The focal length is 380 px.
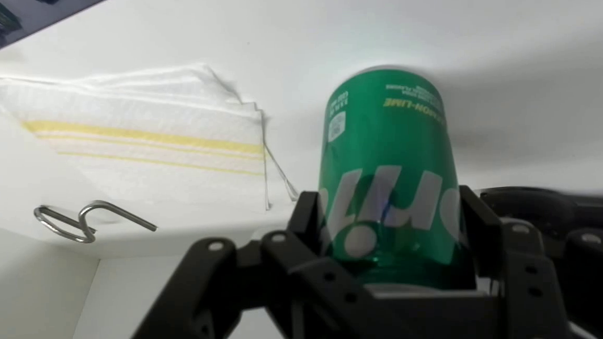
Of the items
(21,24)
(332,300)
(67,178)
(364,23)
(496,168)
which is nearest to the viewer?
(332,300)

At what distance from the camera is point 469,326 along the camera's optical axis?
3.36 inches

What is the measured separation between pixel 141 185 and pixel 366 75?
21.7cm

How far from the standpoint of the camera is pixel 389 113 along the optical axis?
153 mm

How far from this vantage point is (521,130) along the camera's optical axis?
20.3 centimetres

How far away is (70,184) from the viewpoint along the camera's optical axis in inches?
12.73

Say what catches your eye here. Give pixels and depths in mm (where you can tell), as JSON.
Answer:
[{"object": "shelf", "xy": [266, 30], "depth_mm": 160}, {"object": "green can", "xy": [386, 134], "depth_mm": 147}, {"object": "bent wire", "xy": [131, 216]}]

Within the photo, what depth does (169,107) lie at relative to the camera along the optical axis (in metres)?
0.214

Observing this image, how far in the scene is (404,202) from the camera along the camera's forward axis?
129 mm

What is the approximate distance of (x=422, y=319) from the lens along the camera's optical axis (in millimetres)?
88

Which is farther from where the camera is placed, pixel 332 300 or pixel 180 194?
pixel 180 194

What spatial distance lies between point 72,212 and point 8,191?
0.182 feet

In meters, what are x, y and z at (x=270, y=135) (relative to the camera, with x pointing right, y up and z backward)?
(-0.019, 0.020, -0.229)

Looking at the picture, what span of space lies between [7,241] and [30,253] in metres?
0.031

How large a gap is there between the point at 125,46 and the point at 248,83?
0.188ft

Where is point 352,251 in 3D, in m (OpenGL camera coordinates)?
(0.016, -0.026, -0.122)

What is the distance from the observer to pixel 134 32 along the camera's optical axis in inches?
6.65
